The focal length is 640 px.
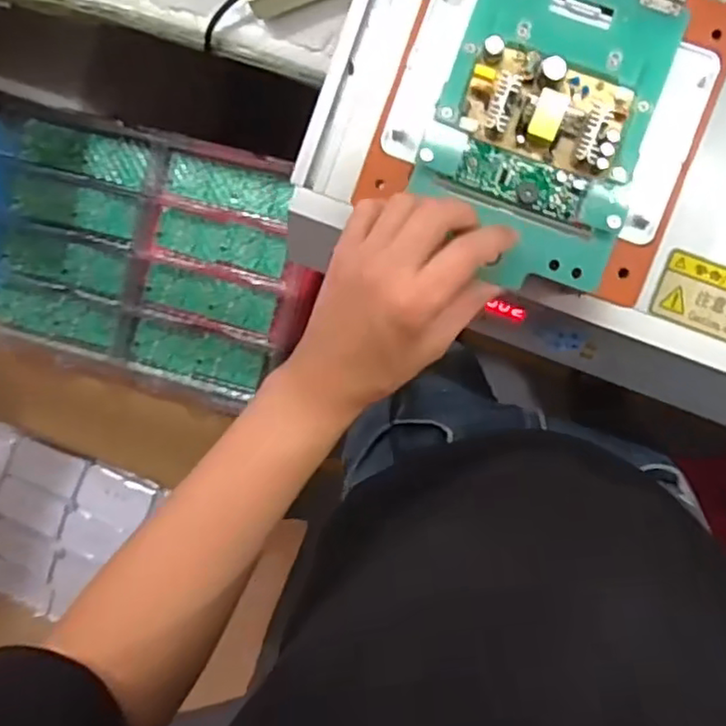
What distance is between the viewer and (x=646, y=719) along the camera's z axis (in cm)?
31.6

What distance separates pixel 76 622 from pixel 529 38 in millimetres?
423

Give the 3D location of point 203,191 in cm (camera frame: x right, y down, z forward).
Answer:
(-22.9, -25.4, 94.6)

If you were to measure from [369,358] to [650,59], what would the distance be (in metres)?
0.26

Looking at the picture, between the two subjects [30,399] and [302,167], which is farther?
[30,399]

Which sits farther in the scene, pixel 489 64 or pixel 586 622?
pixel 489 64

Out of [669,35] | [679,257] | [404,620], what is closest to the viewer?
[404,620]

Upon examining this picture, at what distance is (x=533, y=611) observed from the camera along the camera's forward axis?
34.0cm

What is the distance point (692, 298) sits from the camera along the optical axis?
1.483 feet

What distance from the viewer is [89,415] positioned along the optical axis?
127.5 centimetres

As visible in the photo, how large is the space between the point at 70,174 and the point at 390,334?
82.7 cm

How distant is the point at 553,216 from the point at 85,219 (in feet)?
2.66

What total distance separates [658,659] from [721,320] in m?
0.25

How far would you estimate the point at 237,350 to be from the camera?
38.66 inches

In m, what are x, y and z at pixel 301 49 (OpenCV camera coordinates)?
(-0.062, -0.321, 0.636)

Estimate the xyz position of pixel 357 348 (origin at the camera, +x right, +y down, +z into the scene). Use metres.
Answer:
(-0.002, -0.010, 0.364)

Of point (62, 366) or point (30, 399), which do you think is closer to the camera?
point (62, 366)

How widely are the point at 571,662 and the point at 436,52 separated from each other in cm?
36.9

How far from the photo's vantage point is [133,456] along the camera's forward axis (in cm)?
135.2

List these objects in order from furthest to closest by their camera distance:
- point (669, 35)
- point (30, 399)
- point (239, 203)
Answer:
1. point (30, 399)
2. point (239, 203)
3. point (669, 35)

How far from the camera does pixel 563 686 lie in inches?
12.83

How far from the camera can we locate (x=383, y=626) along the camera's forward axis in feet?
1.07

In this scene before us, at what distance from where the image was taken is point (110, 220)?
0.99m
